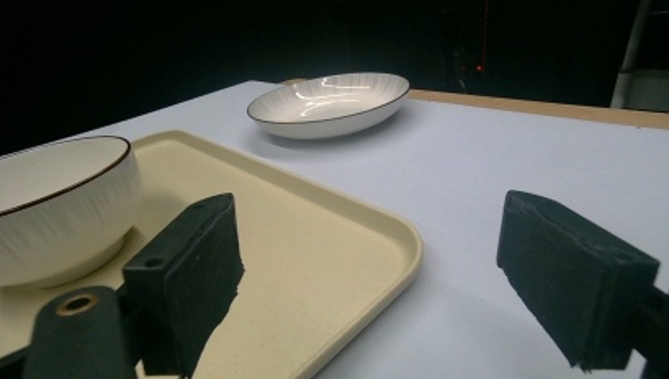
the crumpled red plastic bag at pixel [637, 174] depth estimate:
No crumpled red plastic bag in view.
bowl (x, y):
[58, 208]
